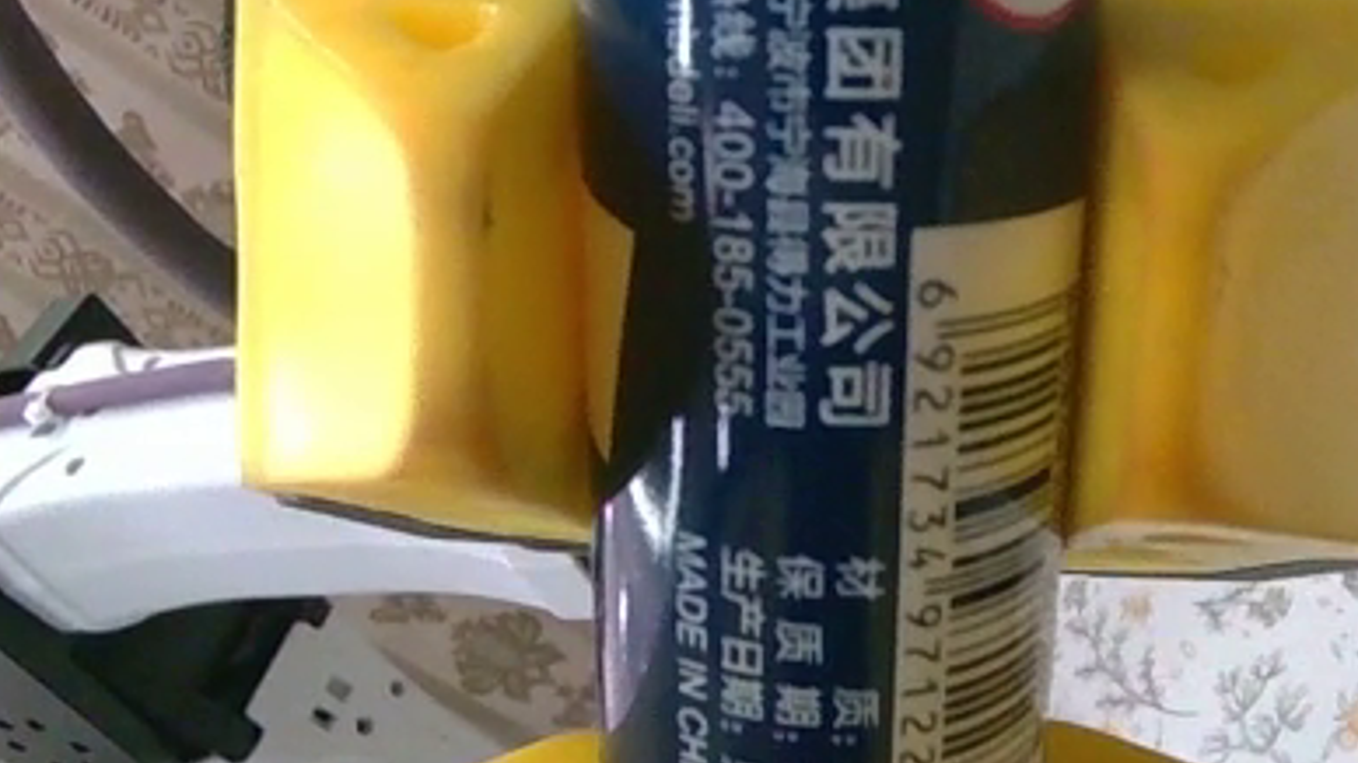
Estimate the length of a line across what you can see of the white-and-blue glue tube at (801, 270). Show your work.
Physical size ≈ 2.1 cm
Edges: (597, 267), (1076, 276)
Size in pixels = √((1076 − 597)² + (276 − 267)²) = 479 px
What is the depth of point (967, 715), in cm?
6.5
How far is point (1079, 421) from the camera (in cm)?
6.4
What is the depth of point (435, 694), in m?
0.843
